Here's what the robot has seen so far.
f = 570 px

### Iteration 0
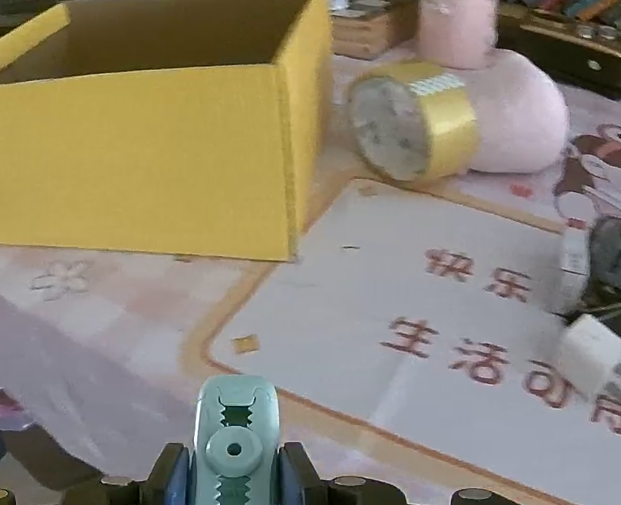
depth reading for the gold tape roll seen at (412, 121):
0.367 m

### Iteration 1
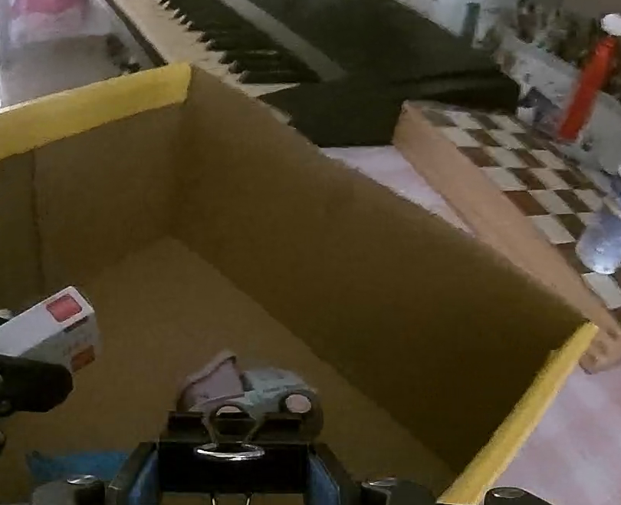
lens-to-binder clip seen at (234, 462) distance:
0.125 m
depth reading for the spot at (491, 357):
0.237 m
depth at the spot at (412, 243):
0.247 m

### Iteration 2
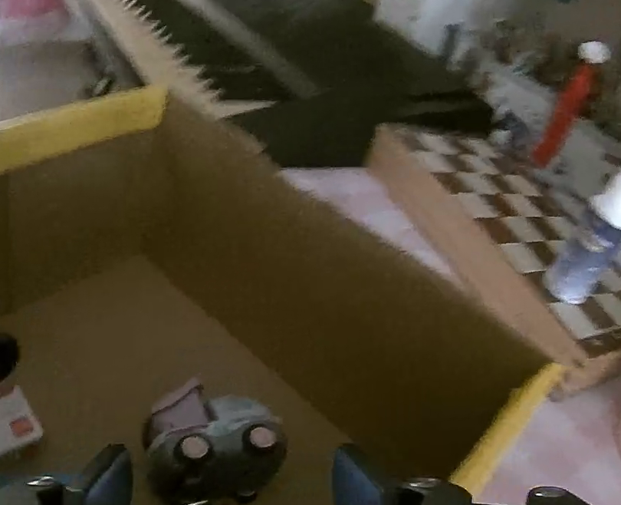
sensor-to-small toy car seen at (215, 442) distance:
0.228 m
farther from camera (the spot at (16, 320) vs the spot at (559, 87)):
The spot at (559, 87)
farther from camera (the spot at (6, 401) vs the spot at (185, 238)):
The spot at (185, 238)
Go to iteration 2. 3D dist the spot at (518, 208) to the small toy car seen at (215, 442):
0.362 m
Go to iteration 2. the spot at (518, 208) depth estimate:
0.485 m
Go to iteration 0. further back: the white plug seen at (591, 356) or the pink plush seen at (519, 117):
The pink plush
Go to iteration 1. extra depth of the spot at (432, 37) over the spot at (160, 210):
0.330 m
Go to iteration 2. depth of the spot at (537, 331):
0.386 m
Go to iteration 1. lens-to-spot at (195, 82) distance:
0.304 m
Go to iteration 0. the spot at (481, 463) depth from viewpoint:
0.233 m
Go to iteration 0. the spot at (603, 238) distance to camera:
0.295 m
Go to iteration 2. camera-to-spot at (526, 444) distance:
0.338 m
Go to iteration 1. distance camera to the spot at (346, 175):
0.259 m
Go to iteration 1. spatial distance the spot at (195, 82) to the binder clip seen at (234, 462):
0.233 m
